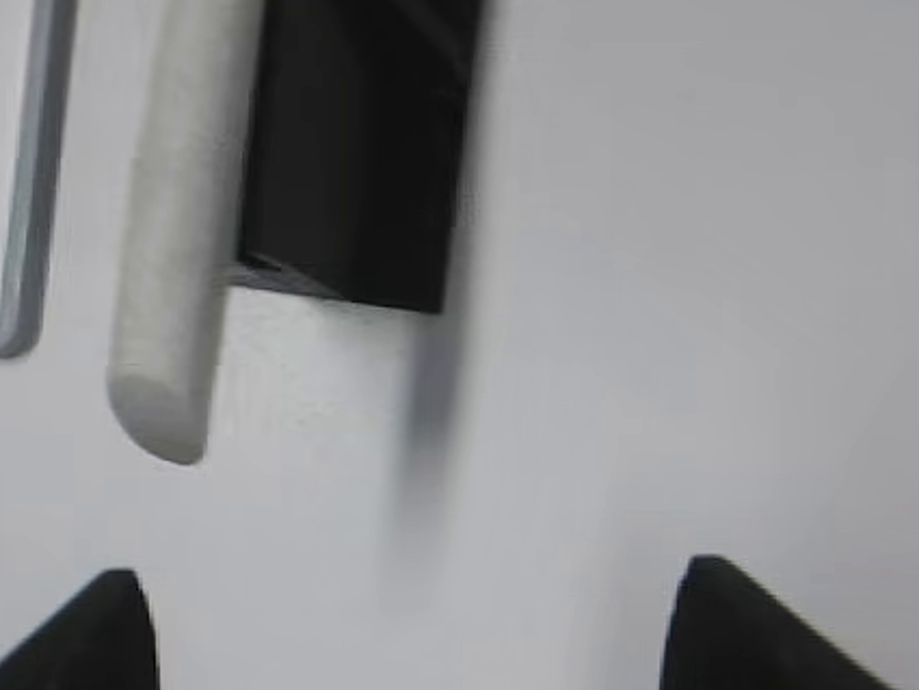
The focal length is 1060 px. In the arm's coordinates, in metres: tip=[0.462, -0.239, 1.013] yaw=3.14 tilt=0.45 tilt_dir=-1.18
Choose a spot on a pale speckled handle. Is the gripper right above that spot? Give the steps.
Pale speckled handle: at (191, 156)
Where the gripper would land: (528, 493)
Error right in the image ≈ -0.057 m
Error up in the image ≈ 0.078 m
Image right, in the arm's axes = (cos(yaw), sin(yaw)) = (cos(3.14), sin(3.14)) = (-1.000, 0.002)
Image up, in the arm's axes = (-sin(yaw), cos(yaw)) = (-0.002, -1.000)
Move = error right × image right + error up × image up = -0.057 × (-1.000, 0.002) + 0.078 × (-0.002, -1.000) = (0.057, -0.078) m
Goal = tip + move = (0.462, -0.239) + (0.057, -0.078) = (0.519, -0.317) m
Length of the move = √(0.057² + (-0.078)²) = 0.097 m
Lined up (within 0.02 m)? 0.097 ≥ 0.02, so no
